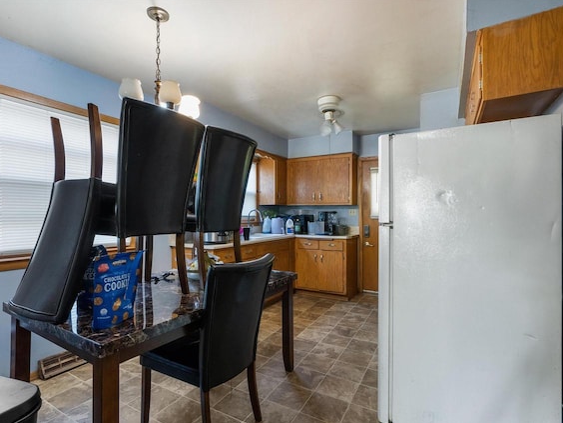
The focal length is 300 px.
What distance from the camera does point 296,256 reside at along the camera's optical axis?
15.0 ft

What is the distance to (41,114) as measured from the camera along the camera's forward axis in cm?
225

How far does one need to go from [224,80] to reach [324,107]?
112cm

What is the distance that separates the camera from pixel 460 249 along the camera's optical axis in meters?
1.18

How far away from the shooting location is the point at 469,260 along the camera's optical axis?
1164 millimetres

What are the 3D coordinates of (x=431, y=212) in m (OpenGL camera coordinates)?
(0.60, 0.00, -1.23)

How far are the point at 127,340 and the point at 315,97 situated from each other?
291 centimetres

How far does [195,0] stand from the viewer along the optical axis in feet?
5.63

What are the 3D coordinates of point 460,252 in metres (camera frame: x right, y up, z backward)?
(0.69, -0.16, -1.18)

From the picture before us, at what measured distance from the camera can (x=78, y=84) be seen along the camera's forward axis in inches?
96.1

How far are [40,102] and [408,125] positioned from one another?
414cm

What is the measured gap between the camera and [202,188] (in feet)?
4.92

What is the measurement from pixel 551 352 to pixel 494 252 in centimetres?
37

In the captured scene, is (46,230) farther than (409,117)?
No

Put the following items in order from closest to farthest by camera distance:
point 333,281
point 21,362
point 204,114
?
1. point 21,362
2. point 204,114
3. point 333,281

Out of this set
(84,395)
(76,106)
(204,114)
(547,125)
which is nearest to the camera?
(547,125)

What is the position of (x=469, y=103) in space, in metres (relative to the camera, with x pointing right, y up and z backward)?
(1.26, 0.72, -2.05)

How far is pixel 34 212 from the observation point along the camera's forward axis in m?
2.23

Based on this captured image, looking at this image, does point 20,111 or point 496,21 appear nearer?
point 496,21

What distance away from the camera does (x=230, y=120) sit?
3.80m

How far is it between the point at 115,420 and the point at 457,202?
55.9 inches

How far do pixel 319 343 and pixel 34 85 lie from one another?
316 cm
